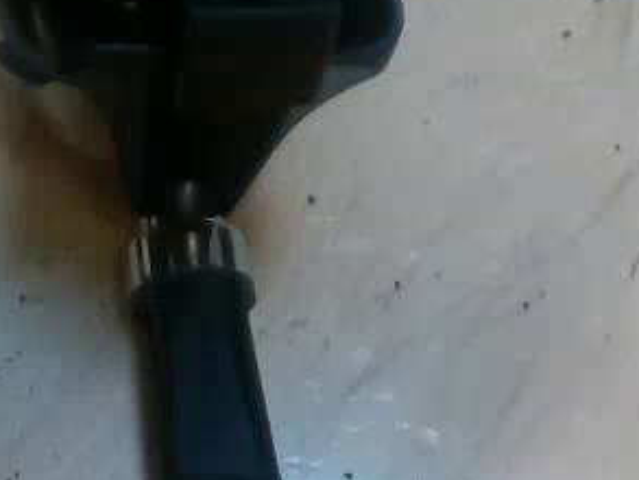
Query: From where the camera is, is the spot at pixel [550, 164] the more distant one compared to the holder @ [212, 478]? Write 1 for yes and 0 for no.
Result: 1
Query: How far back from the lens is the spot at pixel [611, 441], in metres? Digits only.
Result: 0.282
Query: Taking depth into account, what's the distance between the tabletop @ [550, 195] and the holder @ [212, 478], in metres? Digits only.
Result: 0.106
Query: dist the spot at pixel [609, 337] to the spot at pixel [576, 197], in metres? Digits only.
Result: 0.033
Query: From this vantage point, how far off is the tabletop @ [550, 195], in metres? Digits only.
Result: 0.302
